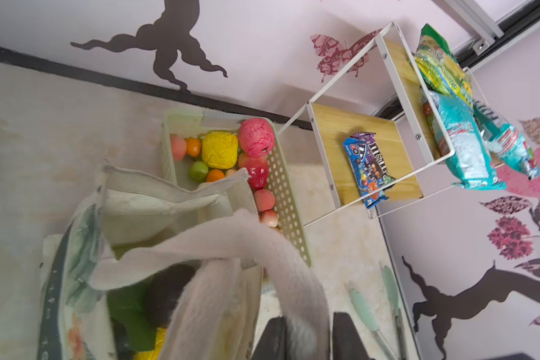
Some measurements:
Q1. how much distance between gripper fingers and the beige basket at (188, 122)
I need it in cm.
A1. 45 cm

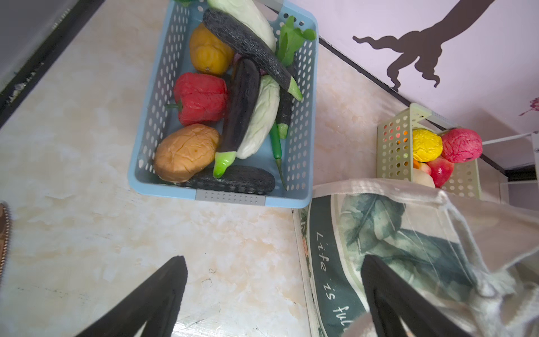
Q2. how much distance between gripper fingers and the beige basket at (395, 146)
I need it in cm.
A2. 38 cm

